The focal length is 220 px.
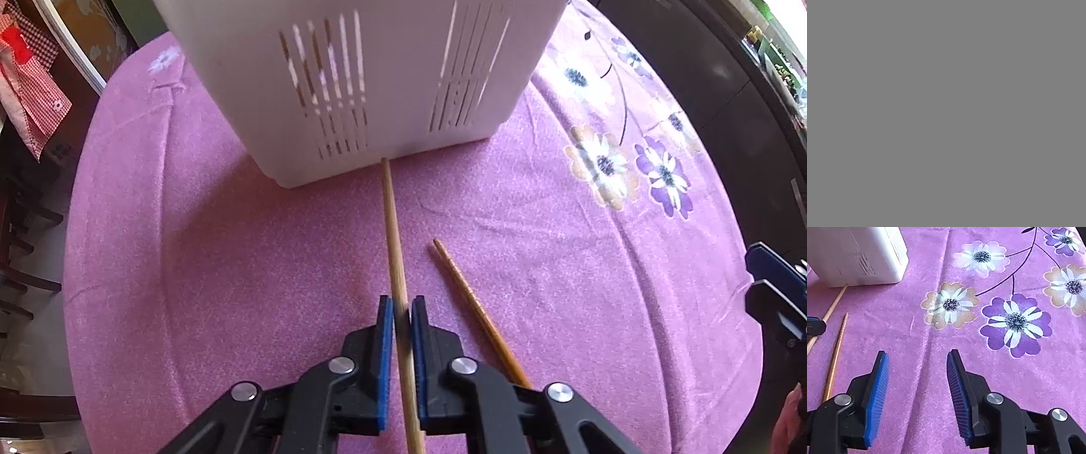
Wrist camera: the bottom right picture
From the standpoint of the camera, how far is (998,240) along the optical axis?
281mm

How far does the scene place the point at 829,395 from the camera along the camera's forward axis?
20.3cm

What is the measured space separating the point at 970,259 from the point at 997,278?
2.00 inches

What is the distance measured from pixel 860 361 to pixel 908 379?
0.06 m

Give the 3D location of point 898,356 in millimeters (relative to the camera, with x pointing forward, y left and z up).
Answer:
(217, 47, -16)

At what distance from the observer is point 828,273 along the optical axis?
0.882 feet

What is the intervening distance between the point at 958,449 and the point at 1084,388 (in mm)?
117

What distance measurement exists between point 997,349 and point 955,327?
48 millimetres

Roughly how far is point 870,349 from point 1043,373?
17.4 centimetres

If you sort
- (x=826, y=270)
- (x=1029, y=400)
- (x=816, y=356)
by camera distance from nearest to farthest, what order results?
(x=1029, y=400) < (x=816, y=356) < (x=826, y=270)

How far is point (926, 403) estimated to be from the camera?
0.615ft

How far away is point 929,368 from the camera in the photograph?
0.20 metres

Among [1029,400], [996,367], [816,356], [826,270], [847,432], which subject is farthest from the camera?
[826,270]

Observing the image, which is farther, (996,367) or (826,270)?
(826,270)

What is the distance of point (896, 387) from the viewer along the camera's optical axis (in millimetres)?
200

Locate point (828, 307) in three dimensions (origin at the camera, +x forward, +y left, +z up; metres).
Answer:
(0.278, 0.167, 0.044)

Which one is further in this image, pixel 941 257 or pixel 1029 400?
pixel 941 257

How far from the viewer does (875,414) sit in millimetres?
84

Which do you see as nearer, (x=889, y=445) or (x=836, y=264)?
(x=889, y=445)

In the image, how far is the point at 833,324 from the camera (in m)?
0.26

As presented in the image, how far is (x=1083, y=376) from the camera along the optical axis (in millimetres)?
168

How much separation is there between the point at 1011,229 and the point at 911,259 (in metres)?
0.16

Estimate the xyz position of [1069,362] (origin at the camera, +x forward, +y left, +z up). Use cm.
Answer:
(17.8, -11.3, -2.4)
